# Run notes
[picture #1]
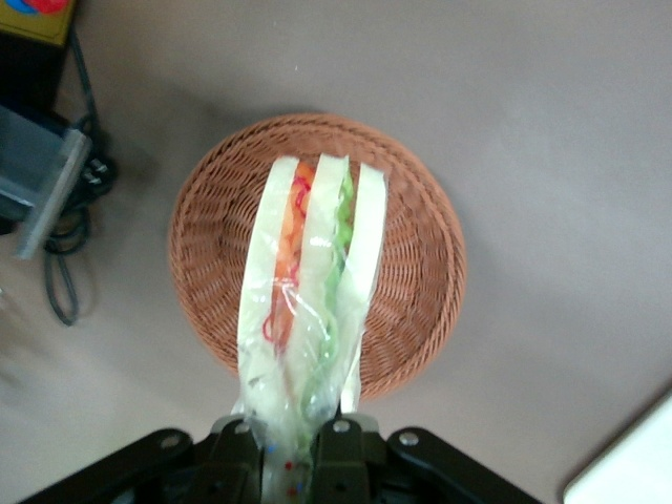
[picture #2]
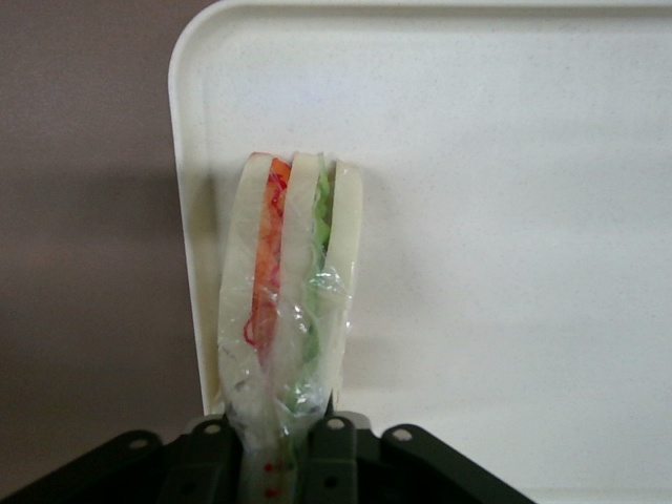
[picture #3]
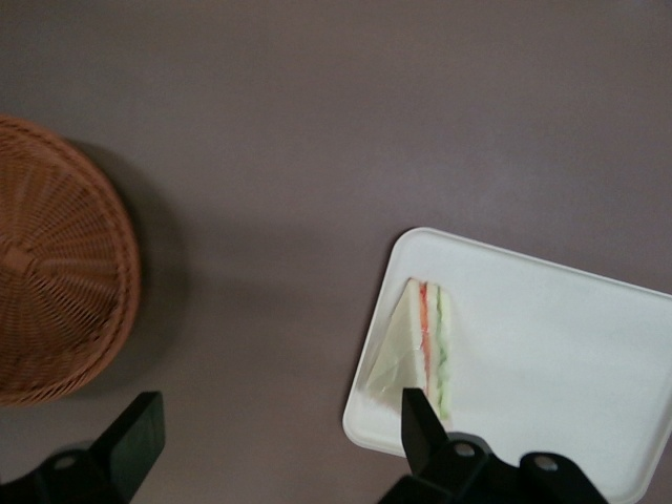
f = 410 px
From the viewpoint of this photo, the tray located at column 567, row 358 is 18.6 inches away.
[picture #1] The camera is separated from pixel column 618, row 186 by 14.8 inches.
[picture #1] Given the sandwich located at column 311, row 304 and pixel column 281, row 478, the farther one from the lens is the sandwich located at column 311, row 304.
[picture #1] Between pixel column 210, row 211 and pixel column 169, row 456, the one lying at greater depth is pixel column 210, row 211.
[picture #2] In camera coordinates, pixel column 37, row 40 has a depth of 6.7 inches.
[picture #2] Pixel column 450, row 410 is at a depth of 8.8 inches.
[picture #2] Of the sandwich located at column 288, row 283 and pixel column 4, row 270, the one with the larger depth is pixel column 4, row 270.
